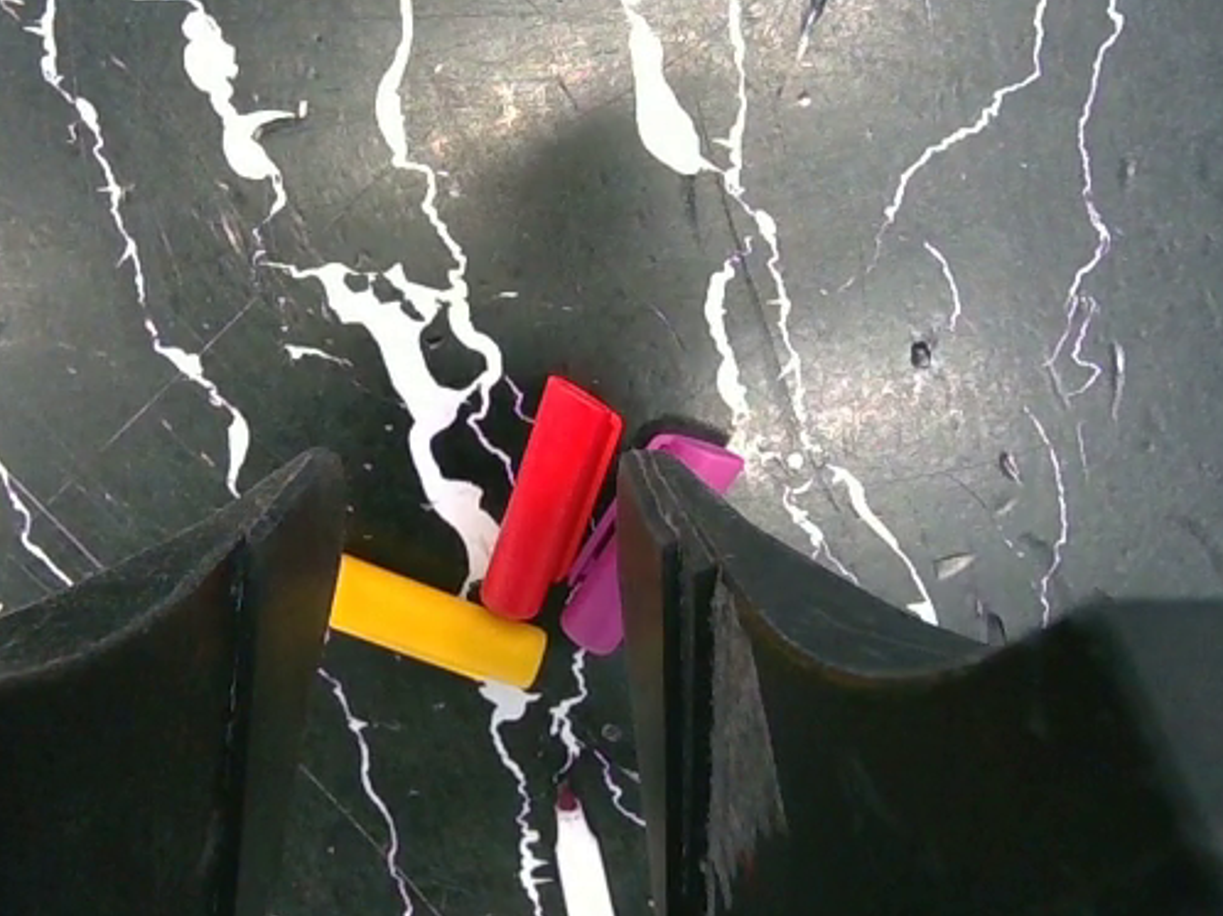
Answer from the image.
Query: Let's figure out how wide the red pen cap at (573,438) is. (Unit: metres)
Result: 0.014 metres
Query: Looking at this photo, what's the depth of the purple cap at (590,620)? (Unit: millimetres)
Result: 165 millimetres
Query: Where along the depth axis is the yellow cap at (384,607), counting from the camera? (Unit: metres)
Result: 0.166 metres
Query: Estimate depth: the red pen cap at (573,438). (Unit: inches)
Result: 6.3 inches
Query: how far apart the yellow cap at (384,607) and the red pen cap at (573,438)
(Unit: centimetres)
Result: 4.4 centimetres
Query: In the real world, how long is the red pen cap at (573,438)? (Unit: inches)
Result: 1.6 inches
